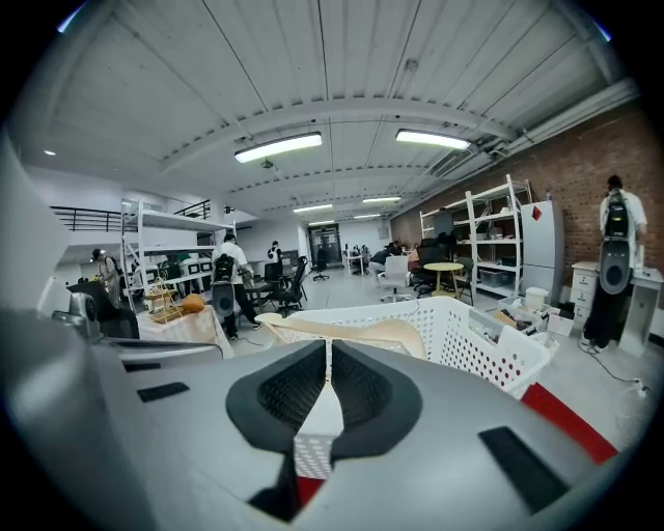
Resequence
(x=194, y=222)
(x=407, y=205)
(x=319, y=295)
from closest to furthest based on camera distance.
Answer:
1. (x=194, y=222)
2. (x=319, y=295)
3. (x=407, y=205)

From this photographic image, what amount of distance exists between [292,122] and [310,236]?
4.361 meters

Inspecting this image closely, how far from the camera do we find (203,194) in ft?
8.938

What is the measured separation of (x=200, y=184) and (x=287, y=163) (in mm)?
1968

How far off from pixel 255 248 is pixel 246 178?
279.1 cm

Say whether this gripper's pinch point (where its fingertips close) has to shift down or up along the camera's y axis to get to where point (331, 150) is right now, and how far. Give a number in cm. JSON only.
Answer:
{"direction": "up", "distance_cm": 213.3}

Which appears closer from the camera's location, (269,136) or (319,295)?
(269,136)

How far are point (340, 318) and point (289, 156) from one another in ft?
10.232

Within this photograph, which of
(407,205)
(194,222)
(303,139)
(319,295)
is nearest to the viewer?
(303,139)

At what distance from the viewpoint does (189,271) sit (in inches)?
74.12

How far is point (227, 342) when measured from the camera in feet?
4.388

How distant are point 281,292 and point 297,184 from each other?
101.04 inches

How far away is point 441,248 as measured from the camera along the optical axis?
2854 mm

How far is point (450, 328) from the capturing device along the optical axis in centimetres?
28.0

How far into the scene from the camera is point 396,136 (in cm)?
168.0

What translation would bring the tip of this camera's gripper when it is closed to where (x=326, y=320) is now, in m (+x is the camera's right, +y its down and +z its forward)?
(-0.004, 0.079, 0.238)

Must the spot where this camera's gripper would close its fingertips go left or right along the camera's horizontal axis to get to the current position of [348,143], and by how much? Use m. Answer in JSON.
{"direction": "right", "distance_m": 0.306}

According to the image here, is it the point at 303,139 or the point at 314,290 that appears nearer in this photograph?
the point at 303,139

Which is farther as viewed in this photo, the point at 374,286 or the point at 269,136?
the point at 374,286

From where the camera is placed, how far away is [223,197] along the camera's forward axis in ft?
10.838

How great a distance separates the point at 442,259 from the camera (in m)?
2.848

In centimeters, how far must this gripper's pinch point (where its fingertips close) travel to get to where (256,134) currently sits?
276.7

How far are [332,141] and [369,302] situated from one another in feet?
10.055

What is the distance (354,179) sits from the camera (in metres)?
3.836

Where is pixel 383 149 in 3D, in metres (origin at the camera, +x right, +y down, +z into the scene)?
(1.008, -2.186, 2.548)

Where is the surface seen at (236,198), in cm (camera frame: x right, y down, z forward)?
(-261.2, -178.5, 375.5)

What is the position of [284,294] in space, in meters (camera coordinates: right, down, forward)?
(-0.818, 0.546, 2.690)
